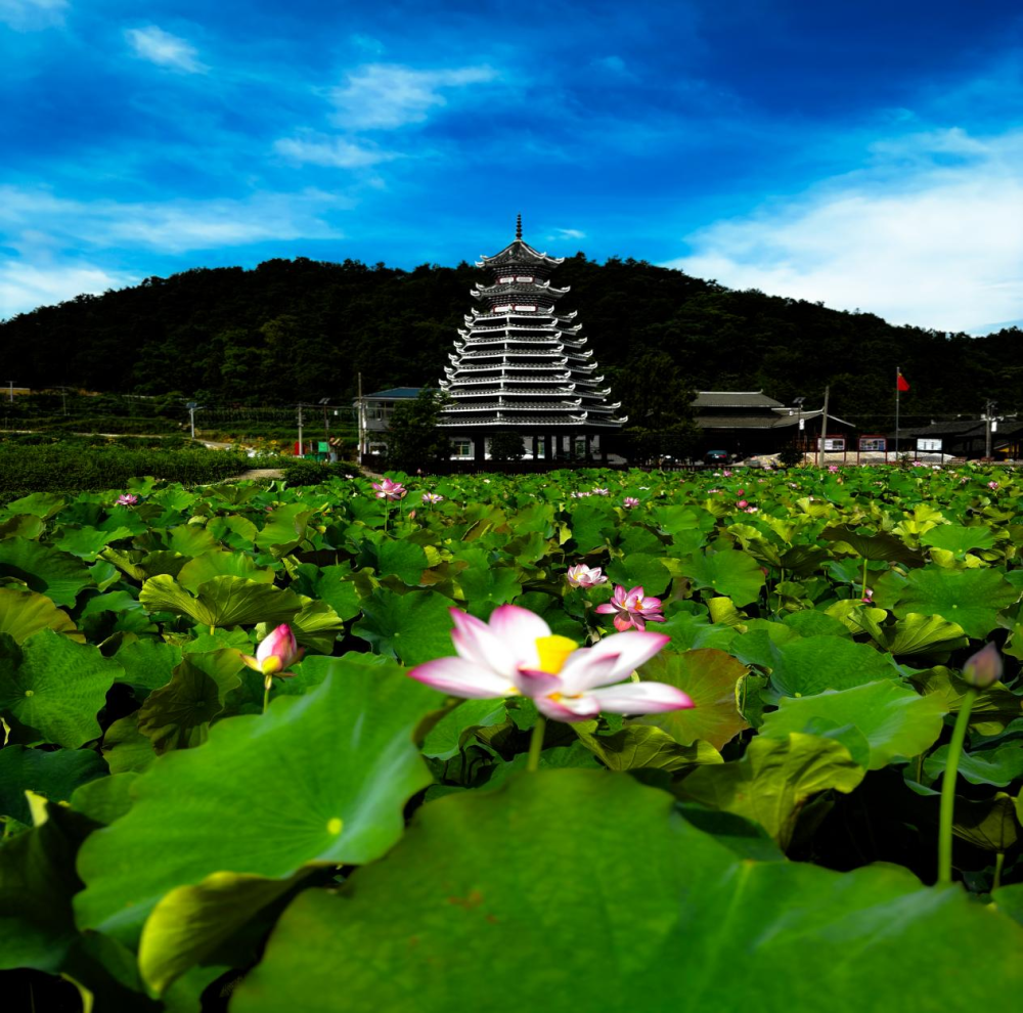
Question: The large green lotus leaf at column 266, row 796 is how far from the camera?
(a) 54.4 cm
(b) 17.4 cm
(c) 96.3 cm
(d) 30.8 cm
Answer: c

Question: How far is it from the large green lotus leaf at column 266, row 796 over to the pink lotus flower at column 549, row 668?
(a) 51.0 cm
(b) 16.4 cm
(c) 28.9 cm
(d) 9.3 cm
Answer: c

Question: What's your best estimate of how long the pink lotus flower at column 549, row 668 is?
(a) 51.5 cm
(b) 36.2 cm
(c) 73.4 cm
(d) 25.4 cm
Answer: d

